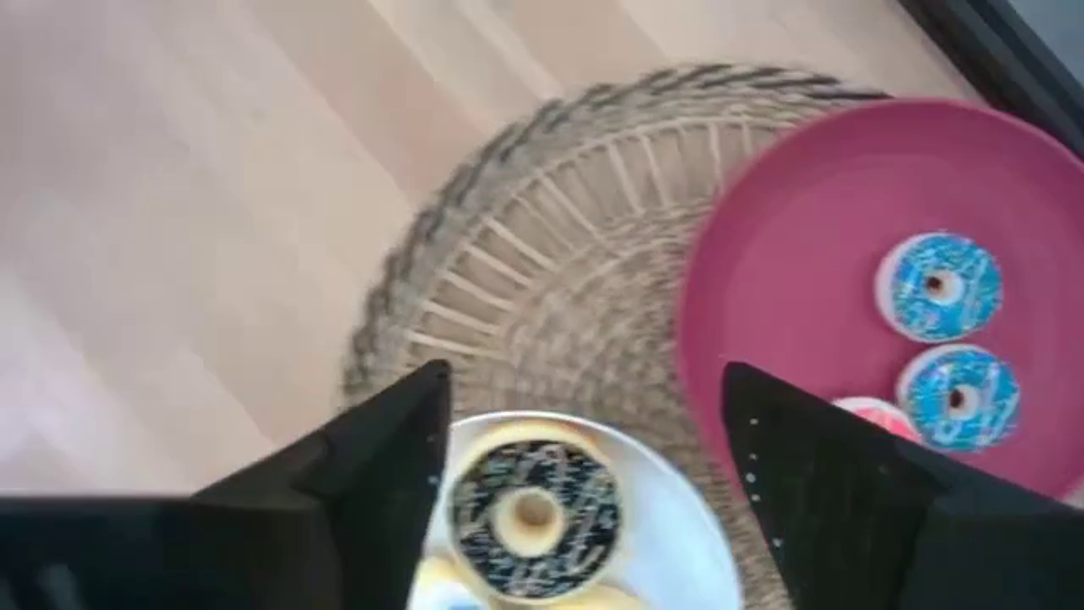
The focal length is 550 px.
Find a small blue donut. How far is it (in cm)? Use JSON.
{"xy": [957, 388], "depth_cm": 24.1}
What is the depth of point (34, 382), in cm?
29.4
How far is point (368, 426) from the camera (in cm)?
7.5
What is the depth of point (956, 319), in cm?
23.6
